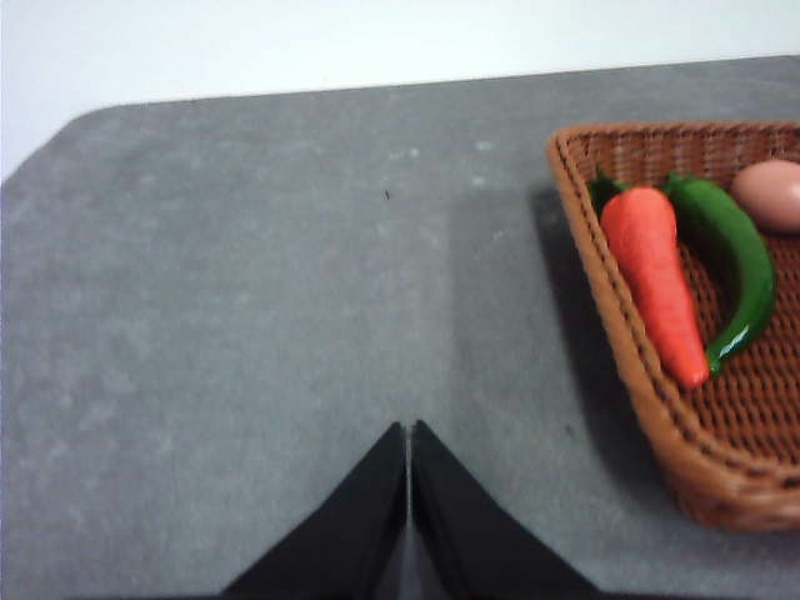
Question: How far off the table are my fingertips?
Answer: 11.7 cm

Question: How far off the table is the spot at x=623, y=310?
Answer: 6.2 cm

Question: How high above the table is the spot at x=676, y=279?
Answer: 4.0 cm

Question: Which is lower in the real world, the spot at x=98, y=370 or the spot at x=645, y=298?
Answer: The spot at x=98, y=370

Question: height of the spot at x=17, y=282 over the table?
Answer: 0.0 cm

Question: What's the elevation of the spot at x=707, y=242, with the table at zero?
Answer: 2.8 cm

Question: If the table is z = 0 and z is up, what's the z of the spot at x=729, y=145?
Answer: 5.2 cm

